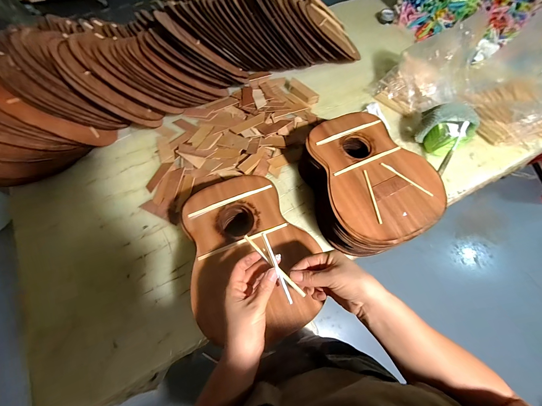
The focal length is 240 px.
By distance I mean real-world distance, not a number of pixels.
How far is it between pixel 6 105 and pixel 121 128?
209mm

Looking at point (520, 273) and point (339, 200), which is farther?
point (520, 273)

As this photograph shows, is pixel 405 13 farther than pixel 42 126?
Yes

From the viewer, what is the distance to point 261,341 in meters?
0.31

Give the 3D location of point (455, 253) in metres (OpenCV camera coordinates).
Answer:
(1.073, 0.296, 1.377)

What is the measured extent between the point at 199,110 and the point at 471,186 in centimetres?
79.2

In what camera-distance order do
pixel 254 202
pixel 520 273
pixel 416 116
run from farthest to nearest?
pixel 520 273, pixel 416 116, pixel 254 202

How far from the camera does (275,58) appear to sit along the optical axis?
70.6cm

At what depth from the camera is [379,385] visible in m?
0.25

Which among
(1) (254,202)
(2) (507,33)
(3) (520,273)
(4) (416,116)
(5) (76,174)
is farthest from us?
(3) (520,273)

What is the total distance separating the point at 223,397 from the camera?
0.906 feet

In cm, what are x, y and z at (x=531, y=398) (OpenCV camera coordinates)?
(122.4, 91.9, 111.5)

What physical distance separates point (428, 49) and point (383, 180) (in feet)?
1.46

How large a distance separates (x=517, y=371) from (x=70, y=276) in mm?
1907

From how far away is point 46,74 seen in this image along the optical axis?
49.2cm

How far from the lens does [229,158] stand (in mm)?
610

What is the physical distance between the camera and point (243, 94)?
715 millimetres

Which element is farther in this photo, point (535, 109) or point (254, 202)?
point (535, 109)

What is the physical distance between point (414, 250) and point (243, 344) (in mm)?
1395

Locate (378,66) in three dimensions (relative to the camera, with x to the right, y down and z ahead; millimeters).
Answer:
(376, -477, 827)

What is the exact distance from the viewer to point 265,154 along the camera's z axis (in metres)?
0.64

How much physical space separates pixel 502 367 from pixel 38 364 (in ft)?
6.08

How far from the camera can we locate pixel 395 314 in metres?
0.30
